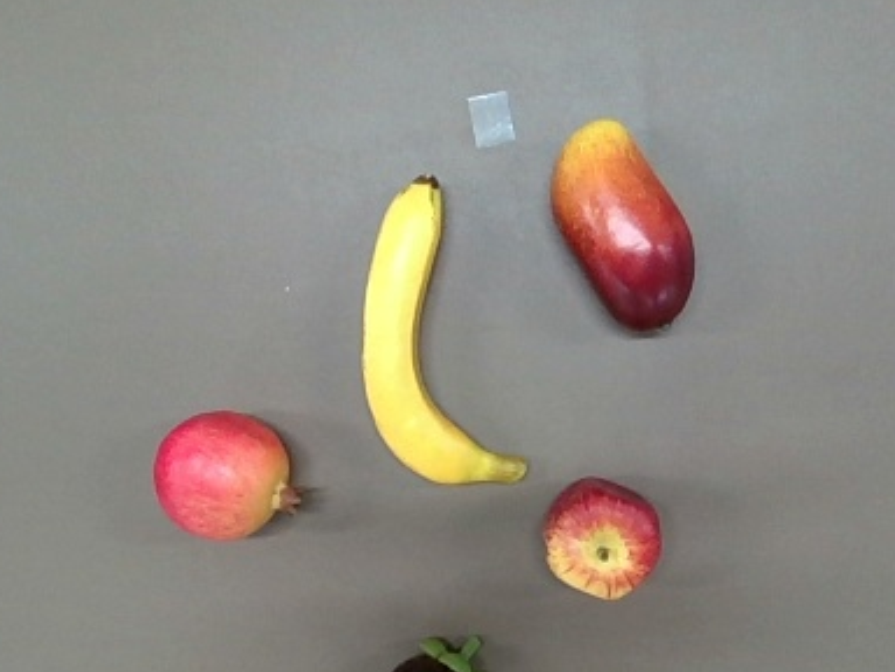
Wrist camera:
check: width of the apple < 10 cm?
Yes
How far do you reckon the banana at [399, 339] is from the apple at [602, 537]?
16.5 cm
